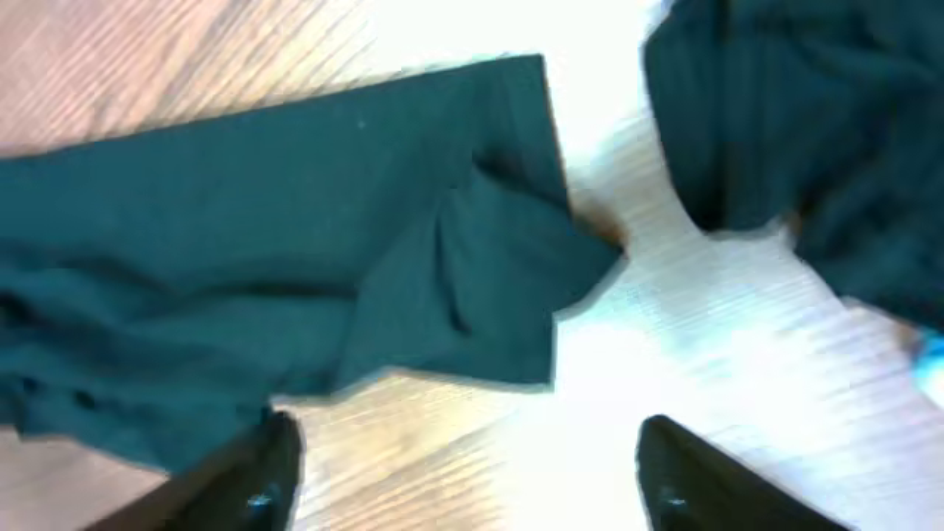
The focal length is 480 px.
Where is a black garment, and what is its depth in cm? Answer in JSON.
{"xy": [260, 252], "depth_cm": 29.8}
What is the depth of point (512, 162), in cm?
24.1
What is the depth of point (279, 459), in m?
0.09
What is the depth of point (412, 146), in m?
0.25
